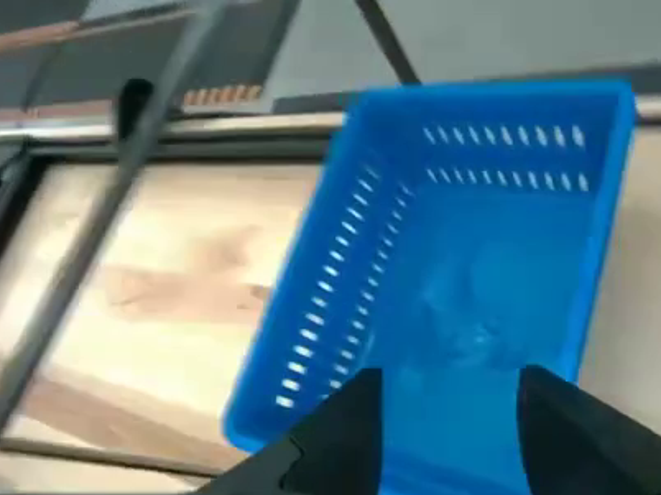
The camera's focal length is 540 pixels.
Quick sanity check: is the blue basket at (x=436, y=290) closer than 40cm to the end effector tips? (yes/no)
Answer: Yes
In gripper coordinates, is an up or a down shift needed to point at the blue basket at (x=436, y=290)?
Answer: Down
